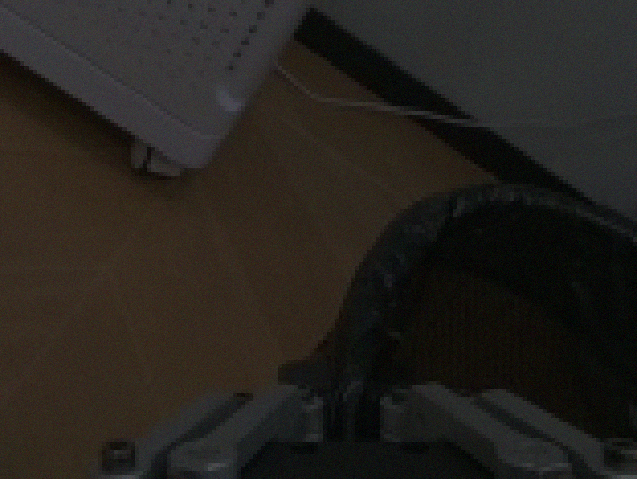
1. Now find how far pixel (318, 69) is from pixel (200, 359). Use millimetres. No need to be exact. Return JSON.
{"estimate_mm": 627}
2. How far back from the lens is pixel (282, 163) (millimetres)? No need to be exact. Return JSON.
{"estimate_mm": 929}
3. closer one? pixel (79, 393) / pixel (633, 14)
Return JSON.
{"estimate": "pixel (79, 393)"}
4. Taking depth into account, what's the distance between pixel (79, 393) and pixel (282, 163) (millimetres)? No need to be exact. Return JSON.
{"estimate_mm": 437}
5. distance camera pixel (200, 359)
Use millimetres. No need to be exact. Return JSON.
{"estimate_mm": 655}
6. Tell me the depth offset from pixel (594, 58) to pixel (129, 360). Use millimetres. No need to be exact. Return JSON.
{"estimate_mm": -490}
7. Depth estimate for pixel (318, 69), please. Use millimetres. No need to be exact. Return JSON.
{"estimate_mm": 1155}
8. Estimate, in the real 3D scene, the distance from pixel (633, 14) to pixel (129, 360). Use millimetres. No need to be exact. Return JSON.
{"estimate_mm": 856}
